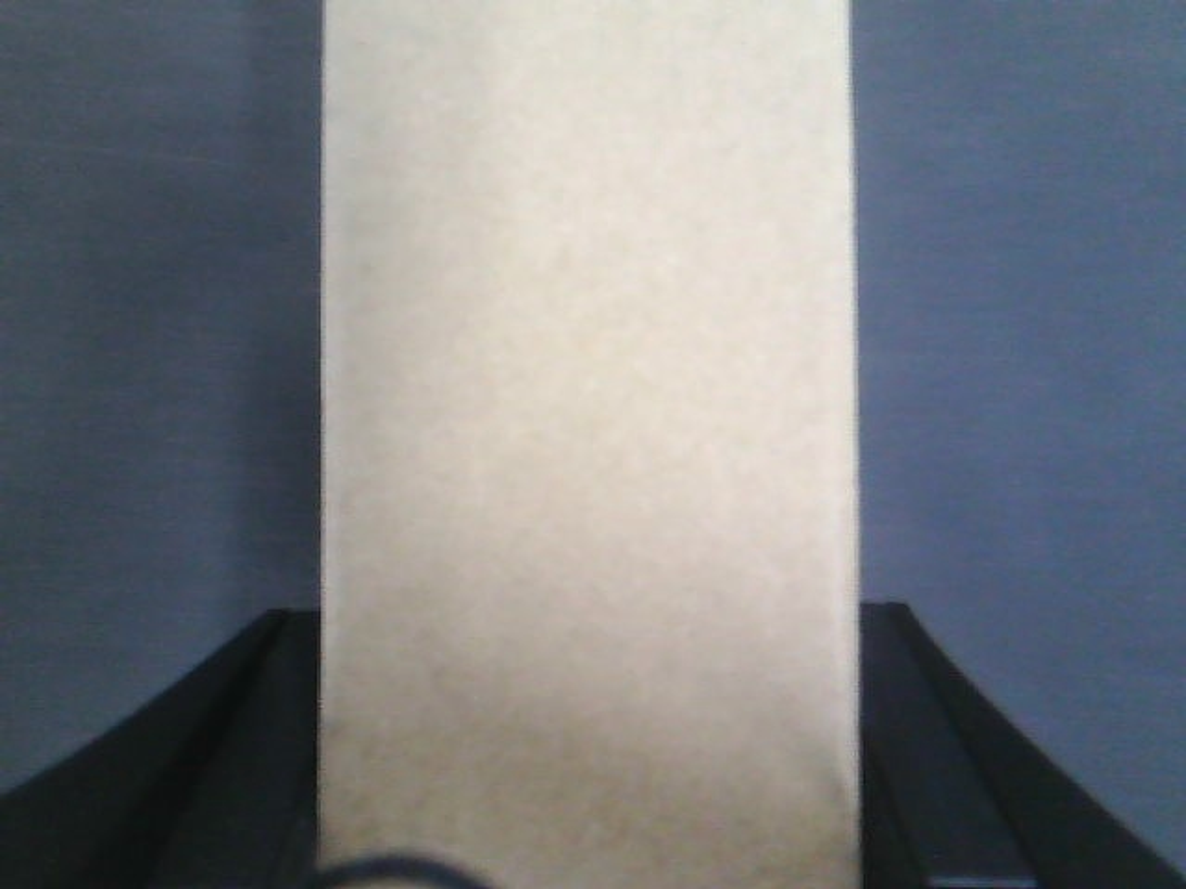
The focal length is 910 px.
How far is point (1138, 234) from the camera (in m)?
0.311
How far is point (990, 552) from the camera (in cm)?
28.6
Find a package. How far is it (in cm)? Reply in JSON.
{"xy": [584, 408], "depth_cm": 9.0}
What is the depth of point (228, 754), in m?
0.084
